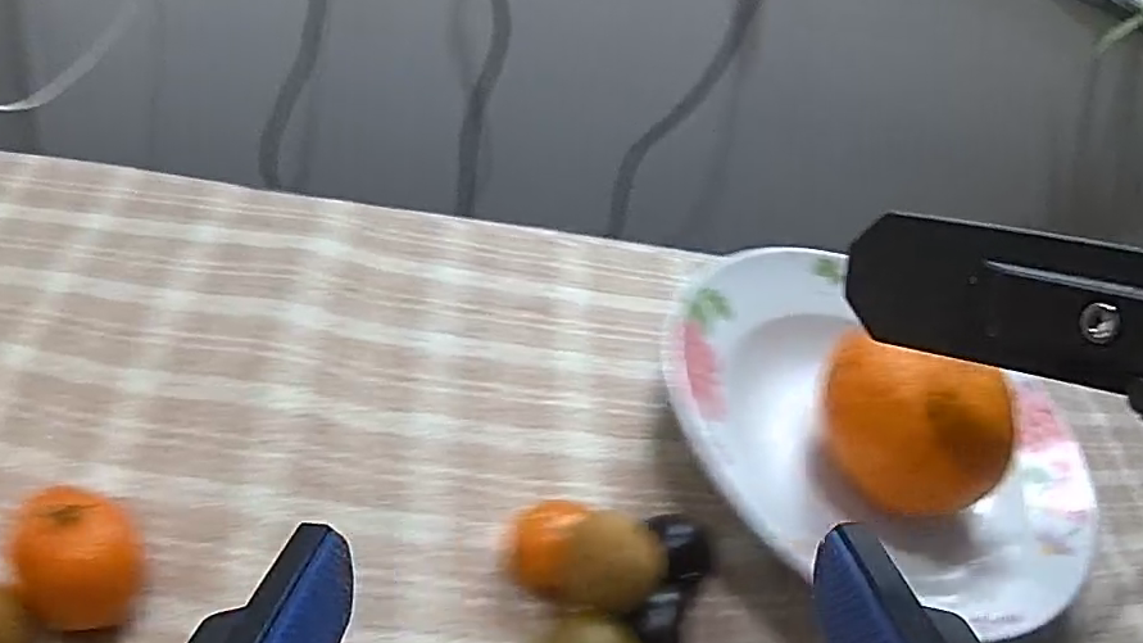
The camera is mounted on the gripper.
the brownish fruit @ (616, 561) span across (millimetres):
25
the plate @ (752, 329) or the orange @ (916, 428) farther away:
plate
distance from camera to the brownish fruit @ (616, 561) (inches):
7
